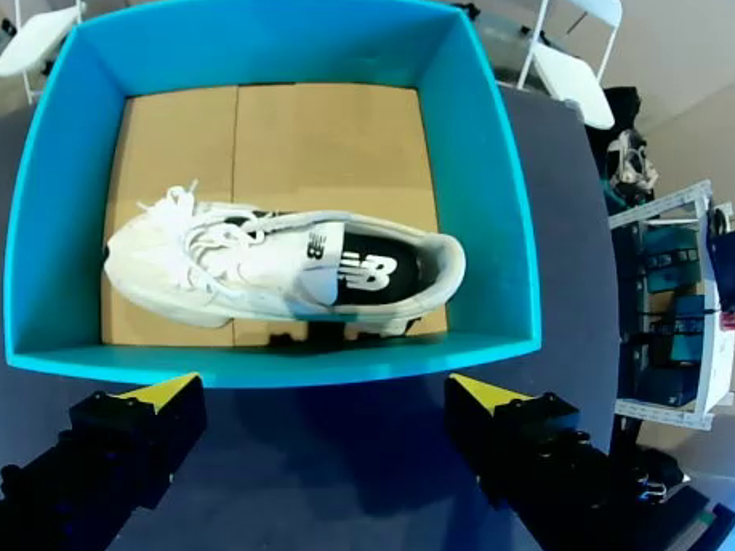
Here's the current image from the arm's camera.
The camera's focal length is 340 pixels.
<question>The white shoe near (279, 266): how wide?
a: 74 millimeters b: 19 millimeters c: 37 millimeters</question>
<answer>a</answer>
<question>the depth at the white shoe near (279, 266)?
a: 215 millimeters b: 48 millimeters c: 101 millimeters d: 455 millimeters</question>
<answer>a</answer>
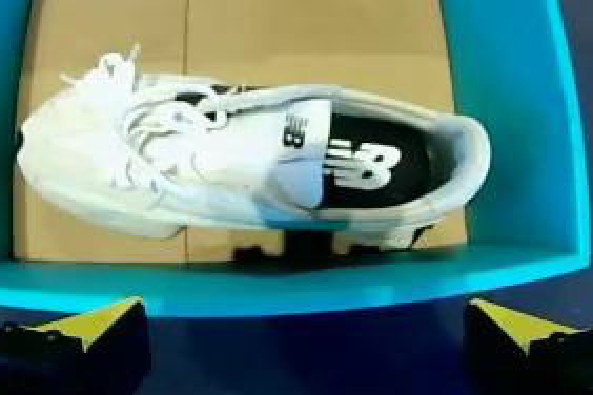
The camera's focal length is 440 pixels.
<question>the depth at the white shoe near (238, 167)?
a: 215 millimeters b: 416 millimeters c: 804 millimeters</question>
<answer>a</answer>
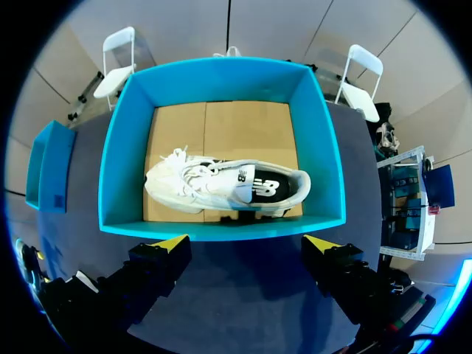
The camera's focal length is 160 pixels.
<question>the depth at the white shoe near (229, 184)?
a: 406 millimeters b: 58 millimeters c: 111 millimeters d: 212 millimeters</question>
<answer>d</answer>
